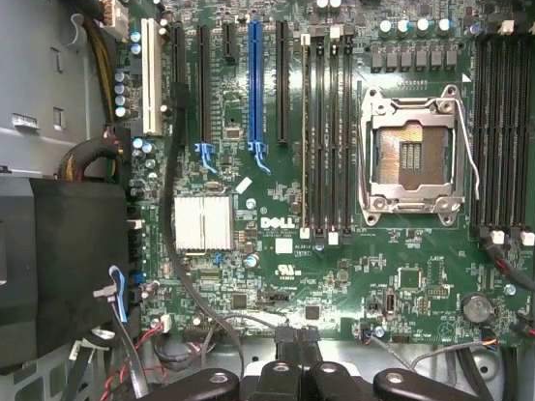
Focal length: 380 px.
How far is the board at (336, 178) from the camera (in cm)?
29.1
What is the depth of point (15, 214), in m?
0.19
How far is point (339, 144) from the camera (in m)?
0.29
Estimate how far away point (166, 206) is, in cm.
30.3
